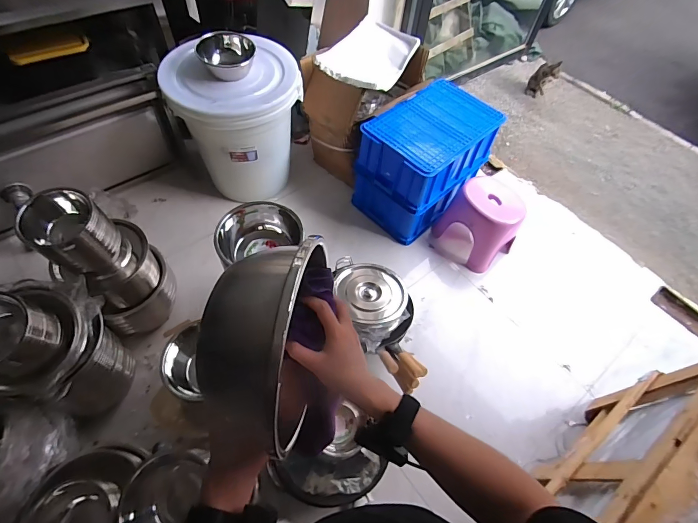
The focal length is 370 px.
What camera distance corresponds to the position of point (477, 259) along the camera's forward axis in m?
1.756

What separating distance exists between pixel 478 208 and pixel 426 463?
4.604 ft

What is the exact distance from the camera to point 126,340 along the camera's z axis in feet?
4.672

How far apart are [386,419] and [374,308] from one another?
1.001m

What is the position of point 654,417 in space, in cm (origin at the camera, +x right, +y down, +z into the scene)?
(90.6, 46.4, 110.5)

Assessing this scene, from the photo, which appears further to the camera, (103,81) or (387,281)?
(103,81)

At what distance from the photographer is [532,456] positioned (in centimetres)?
141.5

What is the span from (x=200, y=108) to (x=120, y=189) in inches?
27.16

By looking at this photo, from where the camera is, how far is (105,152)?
1.723 meters

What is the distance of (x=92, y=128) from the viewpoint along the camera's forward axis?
1.678m

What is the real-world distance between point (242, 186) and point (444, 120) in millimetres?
982

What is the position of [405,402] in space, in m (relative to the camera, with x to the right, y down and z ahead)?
(0.072, 0.177, 0.469)

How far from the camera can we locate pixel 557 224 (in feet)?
6.315

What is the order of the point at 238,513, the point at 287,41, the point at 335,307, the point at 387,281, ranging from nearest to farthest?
1. the point at 238,513
2. the point at 335,307
3. the point at 387,281
4. the point at 287,41

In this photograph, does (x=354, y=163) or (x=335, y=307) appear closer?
(x=335, y=307)

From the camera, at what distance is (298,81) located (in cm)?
158.1

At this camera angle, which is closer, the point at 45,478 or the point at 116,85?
the point at 45,478

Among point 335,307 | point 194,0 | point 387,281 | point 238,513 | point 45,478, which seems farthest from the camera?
point 194,0

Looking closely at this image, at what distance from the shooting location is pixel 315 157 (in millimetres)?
2101

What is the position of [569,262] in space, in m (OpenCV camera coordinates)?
(1.104, 0.004, 1.863)

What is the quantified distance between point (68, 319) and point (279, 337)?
1.034m

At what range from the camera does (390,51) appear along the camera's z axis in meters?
1.802

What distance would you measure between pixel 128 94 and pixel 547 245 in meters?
2.127
